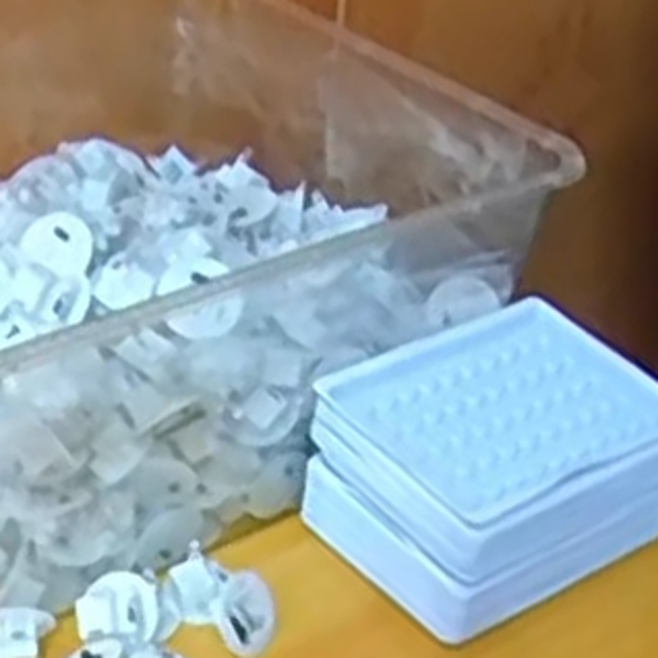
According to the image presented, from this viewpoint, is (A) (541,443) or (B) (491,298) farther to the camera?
(B) (491,298)

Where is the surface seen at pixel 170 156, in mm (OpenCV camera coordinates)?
(-87, -94, 779)

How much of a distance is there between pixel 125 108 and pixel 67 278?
0.269 metres

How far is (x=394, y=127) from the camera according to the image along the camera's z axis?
0.675 m

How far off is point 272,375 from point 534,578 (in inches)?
5.09

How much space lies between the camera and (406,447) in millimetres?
549

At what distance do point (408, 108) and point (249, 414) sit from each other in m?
0.182

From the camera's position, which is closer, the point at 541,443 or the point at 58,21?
the point at 541,443

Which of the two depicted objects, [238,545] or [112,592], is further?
[238,545]

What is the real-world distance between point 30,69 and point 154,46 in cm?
7.1

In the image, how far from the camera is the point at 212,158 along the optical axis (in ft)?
2.638

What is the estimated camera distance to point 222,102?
782mm

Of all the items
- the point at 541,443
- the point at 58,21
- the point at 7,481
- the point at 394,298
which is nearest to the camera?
the point at 7,481

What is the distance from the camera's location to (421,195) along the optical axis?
0.681 m

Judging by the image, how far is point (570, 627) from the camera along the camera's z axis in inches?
22.63

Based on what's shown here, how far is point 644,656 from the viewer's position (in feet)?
1.851

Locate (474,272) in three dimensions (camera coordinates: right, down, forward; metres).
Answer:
(0.064, -0.025, 0.631)

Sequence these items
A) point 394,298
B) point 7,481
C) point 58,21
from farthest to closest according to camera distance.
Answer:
1. point 58,21
2. point 394,298
3. point 7,481

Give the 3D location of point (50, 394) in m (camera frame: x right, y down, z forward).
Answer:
(-0.105, 0.024, 0.528)

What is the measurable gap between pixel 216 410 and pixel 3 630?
117 millimetres

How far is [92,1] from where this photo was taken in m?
0.749

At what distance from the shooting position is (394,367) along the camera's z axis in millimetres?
580

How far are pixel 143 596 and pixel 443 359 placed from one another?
0.162 metres
